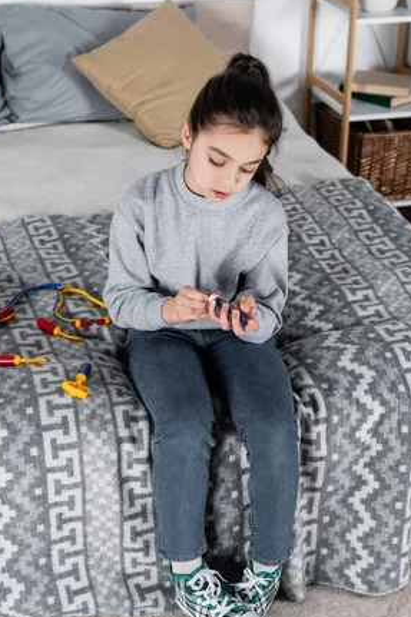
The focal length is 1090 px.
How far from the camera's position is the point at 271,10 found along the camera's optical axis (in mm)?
3568

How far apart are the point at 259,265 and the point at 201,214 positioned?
0.14 metres

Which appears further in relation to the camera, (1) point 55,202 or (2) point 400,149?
(2) point 400,149

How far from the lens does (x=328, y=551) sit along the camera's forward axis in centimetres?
201

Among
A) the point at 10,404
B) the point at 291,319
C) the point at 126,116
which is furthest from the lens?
the point at 126,116

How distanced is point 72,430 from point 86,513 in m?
0.15

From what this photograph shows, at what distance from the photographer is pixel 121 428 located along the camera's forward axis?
6.06ft

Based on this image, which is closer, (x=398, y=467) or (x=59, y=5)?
(x=398, y=467)

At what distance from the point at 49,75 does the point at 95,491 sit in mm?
1669

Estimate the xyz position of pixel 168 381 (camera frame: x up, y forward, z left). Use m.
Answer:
(-0.12, 1.86, 0.06)

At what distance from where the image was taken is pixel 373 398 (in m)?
1.92

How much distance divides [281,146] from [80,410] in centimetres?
139

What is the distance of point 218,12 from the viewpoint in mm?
3491

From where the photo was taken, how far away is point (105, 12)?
3.29 meters

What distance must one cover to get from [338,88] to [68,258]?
4.98 ft

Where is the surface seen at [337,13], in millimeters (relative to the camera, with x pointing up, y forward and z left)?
(975, 3606, -435)

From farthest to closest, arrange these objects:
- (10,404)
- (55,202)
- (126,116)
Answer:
(126,116)
(55,202)
(10,404)

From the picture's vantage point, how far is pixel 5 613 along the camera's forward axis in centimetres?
189

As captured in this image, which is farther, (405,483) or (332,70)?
(332,70)

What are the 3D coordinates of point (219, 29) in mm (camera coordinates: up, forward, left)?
(901, 3511, -46)

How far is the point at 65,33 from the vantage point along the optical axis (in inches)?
126

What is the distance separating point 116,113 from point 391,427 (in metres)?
1.62

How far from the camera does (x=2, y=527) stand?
5.96 ft
